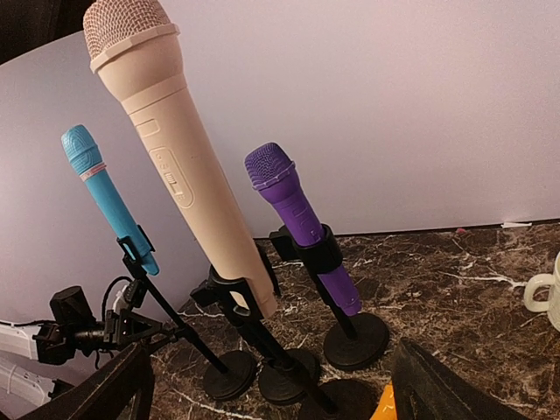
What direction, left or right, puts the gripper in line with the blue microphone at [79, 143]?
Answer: My answer: left.
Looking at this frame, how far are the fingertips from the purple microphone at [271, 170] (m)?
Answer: Close to 0.213 meters.
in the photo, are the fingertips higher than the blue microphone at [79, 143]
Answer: No.
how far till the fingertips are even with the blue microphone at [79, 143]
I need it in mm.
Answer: 266 millimeters more.
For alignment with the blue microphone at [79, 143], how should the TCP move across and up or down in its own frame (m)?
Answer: Go 0.248 meters to the left and 0.025 meters up.
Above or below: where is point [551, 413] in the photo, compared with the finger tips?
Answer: Point [551, 413] appears below the finger tips in the photo.
